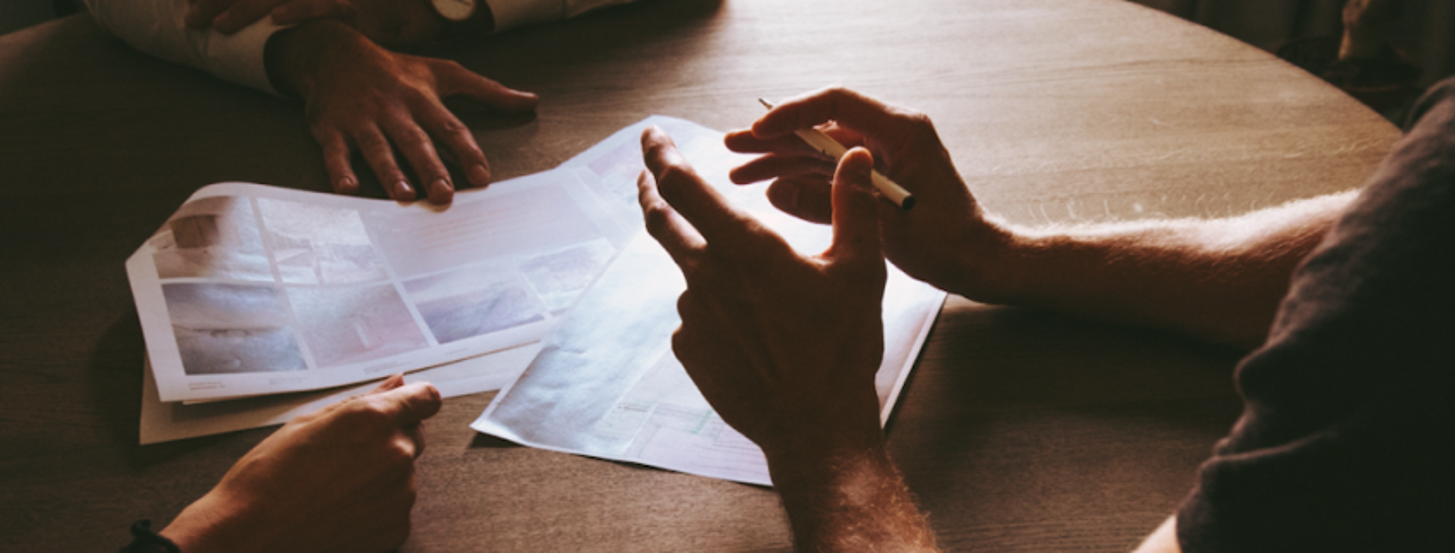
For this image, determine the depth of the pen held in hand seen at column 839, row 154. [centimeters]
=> 49.7
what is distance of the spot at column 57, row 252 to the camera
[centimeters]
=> 52.7
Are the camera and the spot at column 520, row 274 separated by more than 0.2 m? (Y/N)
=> Y
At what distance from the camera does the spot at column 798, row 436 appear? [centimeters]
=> 39.2
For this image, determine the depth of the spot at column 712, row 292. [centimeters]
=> 41.9
